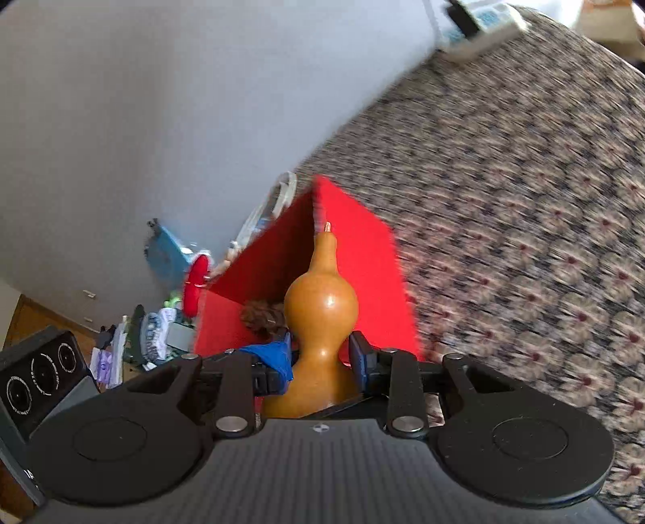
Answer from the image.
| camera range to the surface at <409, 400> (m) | 0.07 |
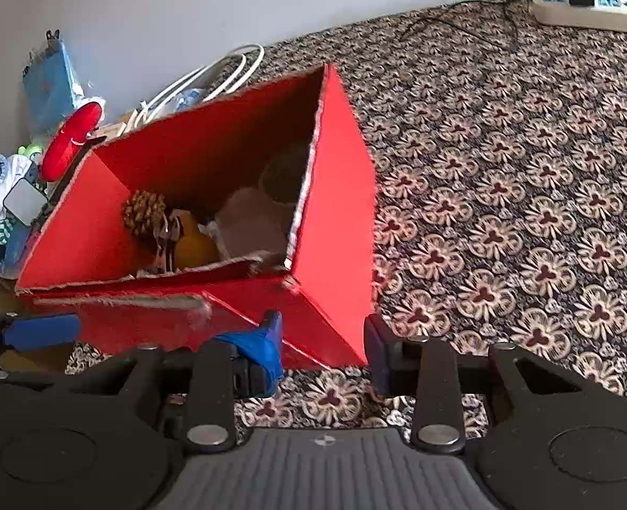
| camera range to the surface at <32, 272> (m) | 0.31 |
